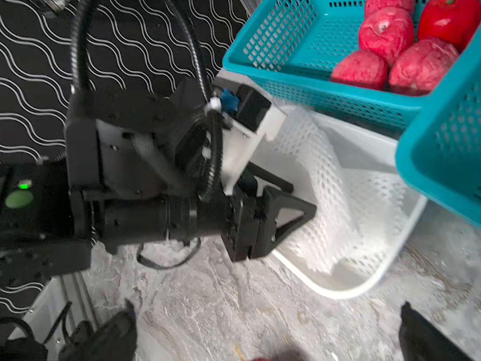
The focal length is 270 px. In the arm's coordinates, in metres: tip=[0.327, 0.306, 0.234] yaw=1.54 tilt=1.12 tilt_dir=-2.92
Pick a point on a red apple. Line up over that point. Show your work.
Red apple: pixel (386, 33)
Spot straight below the gripper: (377, 353)
Gap right in the image ≈ 0.091 m
Gap up in the image ≈ 0.323 m
Image right, in the arm's axes = (cos(yaw), sin(yaw)) = (cos(1.54), sin(1.54)) = (0.031, 1.000)
Image up, in the arm's axes = (-sin(yaw), cos(yaw)) = (-1.000, 0.031)
Move = gap right × image right + gap up × image up = 0.091 × (0.031, 1.000) + 0.323 × (-1.000, 0.031) = (-0.320, 0.101) m
Goal = tip + move = (0.327, 0.306) + (-0.320, 0.101) = (0.007, 0.407) m
Distance to move = √((-0.320)² + 0.101²) = 0.336 m
Lined up to begin with (within 0.02 m)? 0.336 ≥ 0.02, so no
